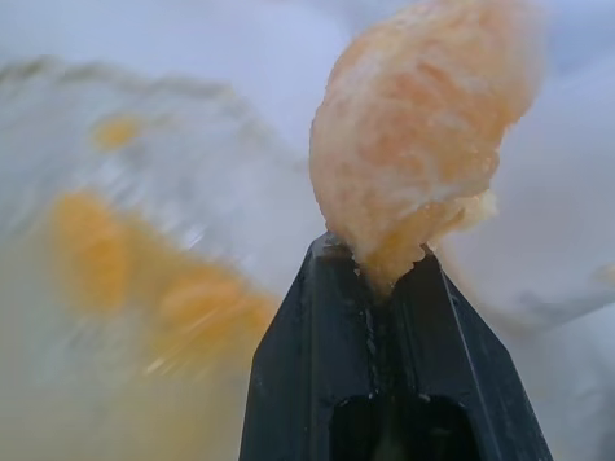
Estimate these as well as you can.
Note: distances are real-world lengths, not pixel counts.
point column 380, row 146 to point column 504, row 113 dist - 20 millimetres
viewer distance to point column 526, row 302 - 302 millimetres
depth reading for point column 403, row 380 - 63 millimetres
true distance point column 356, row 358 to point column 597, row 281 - 263 millimetres
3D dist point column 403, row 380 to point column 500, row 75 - 45 millimetres
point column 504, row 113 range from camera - 72 millimetres
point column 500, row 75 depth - 72 millimetres
